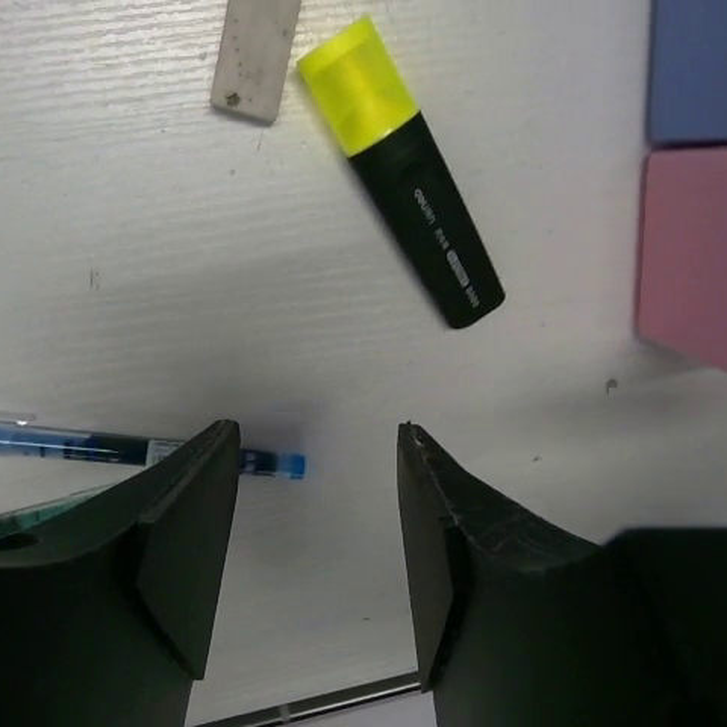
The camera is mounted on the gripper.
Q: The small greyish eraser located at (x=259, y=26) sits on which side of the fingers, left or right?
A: left
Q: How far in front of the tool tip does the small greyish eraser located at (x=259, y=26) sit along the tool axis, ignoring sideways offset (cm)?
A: 10.3
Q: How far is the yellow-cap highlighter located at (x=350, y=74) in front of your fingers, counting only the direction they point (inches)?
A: 3.9
